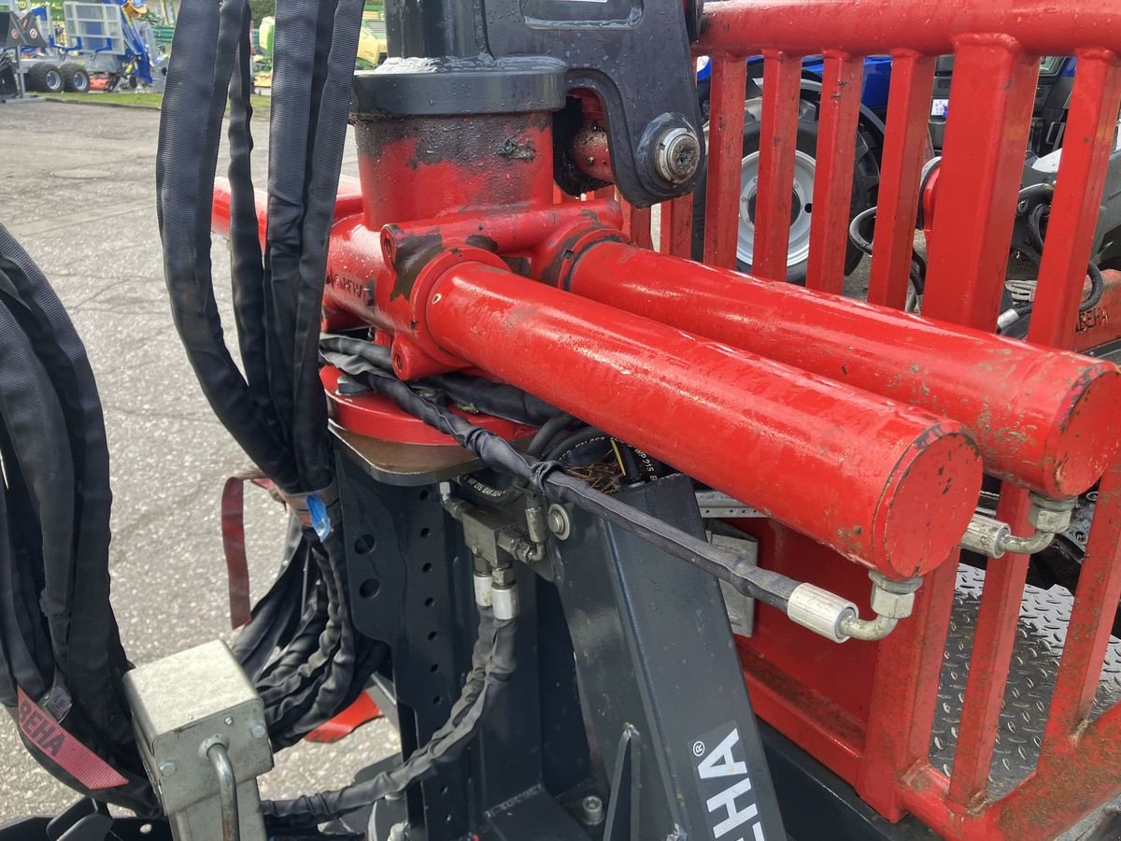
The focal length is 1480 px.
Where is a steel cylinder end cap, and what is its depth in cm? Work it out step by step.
Position in the image: (926, 503)
Endpoints: (891, 577), (960, 426)
Size in the image = sqrt((960 - 891)**2 + (577 - 426)**2) = 166 px
Actual size ~ 9.8 cm
Distance from the camera = focal length * actual size / size in the image = 1480 * 9.8 / 166 = 87.4 cm
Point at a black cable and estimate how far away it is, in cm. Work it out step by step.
Position in the image: (575, 490)
Endpoints: (323, 355), (787, 598)
Size in the image = sqrt((787 - 323)**2 + (598 - 355)**2) = 524 px
Actual size ~ 37.8 cm
Distance from the camera = focal length * actual size / size in the image = 1480 * 37.8 / 524 = 106.8 cm
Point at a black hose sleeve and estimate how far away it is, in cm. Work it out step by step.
Position in the image: (248, 234)
Endpoints: (245, 11), (278, 438)
Size in the image = sqrt((278 - 245)**2 + (438 - 11)**2) = 428 px
Actual size ~ 36.6 cm
Distance from the camera = focal length * actual size / size in the image = 1480 * 36.6 / 428 = 126.6 cm
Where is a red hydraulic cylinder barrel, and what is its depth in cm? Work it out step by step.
Position in the image: (723, 415)
Endpoints: (432, 293), (965, 518)
Size in the image = sqrt((965 - 432)**2 + (518 - 293)**2) = 579 px
Actual size ~ 36.0 cm
Distance from the camera = focal length * actual size / size in the image = 1480 * 36.0 / 579 = 92.0 cm
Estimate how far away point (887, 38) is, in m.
1.21
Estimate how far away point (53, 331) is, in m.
1.21
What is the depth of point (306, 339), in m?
1.23
